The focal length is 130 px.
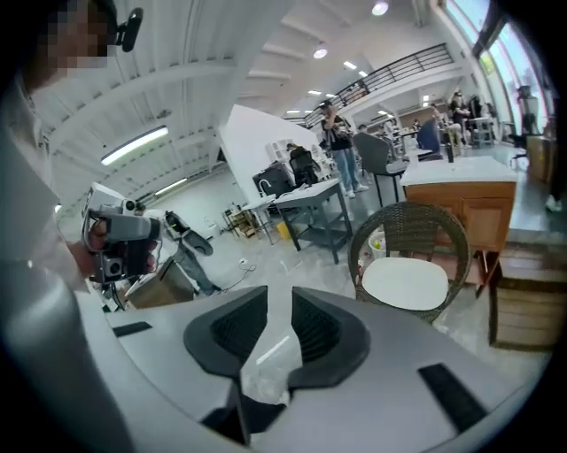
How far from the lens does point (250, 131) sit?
3359mm

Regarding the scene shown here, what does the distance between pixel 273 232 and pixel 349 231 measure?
5.991ft

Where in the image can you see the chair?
(416, 221)

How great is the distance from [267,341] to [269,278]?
2.561 feet

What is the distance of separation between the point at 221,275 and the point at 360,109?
25.457 ft

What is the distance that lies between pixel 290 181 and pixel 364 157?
168.0 centimetres

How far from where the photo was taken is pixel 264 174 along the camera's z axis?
8.733 ft

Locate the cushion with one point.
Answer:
(405, 281)

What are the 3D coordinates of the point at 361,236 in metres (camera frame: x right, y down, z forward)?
(0.426, 0.070, 0.654)

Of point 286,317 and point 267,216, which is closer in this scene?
point 286,317

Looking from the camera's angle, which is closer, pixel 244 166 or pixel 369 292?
pixel 369 292

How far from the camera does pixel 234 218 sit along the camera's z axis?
368.3 centimetres

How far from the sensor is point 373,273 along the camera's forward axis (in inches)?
23.06

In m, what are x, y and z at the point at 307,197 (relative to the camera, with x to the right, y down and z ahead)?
(0.228, -0.233, 1.174)

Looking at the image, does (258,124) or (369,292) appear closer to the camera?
(369,292)

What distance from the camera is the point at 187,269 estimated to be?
150.7cm

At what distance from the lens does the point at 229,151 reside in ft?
9.46

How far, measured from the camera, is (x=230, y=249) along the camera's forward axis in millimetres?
3101

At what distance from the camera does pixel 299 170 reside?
2504 millimetres
